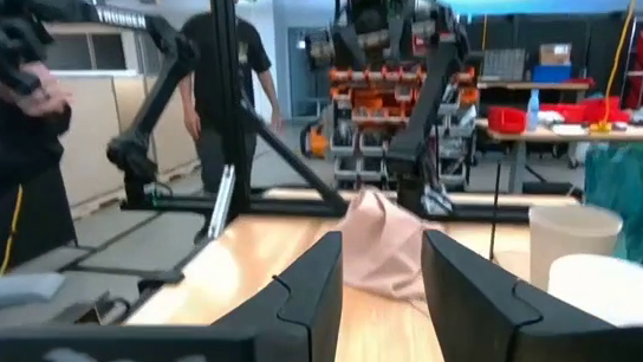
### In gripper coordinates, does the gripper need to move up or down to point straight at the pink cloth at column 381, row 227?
Down.

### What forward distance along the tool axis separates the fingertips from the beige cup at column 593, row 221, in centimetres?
Around 25.2 cm.

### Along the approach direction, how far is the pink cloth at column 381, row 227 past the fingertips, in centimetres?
Around 38.9 cm.

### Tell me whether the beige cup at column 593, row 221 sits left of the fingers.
Nope.

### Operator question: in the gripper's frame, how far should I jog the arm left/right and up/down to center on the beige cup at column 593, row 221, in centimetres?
Right 24.4 cm, down 12.0 cm.

